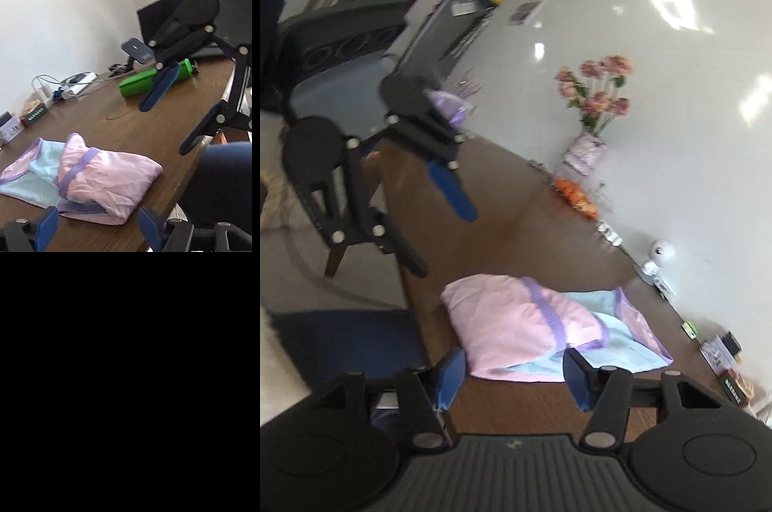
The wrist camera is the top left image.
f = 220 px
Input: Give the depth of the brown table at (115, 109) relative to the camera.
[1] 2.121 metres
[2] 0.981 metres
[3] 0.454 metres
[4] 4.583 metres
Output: 3
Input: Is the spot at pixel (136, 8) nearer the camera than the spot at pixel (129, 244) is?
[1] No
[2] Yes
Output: 1
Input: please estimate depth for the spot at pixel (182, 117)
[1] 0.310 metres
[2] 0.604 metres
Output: 1
